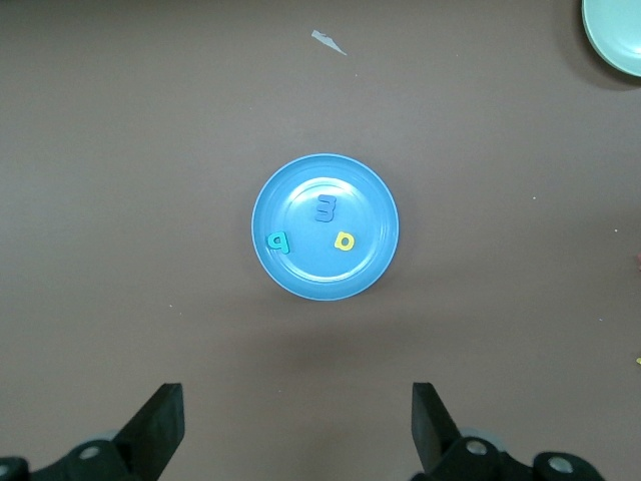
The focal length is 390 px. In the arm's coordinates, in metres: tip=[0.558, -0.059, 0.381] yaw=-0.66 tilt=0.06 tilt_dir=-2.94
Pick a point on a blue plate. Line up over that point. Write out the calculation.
Blue plate: pixel (326, 215)
Spot straight below the gripper: (326, 253)
Offset right in the picture ≈ 0.000 m
Offset up in the picture ≈ 0.052 m
Picture right, in the arm's axes = (cos(yaw), sin(yaw)) = (cos(-0.66), sin(-0.66)) = (0.790, -0.613)
Picture up, in the arm's axes = (-sin(yaw), cos(yaw)) = (0.613, 0.790)
Move = offset right × picture right + offset up × picture up = 0.000 × (0.790, -0.613) + 0.052 × (0.613, 0.790) = (0.032, 0.041) m
New position = tip + move = (0.558, -0.059) + (0.032, 0.041) = (0.590, -0.018) m
Distance to move = √(0.032² + 0.041²) = 0.052 m
Already lined up (within 0.02 m)? 0.052 ≥ 0.02, so no
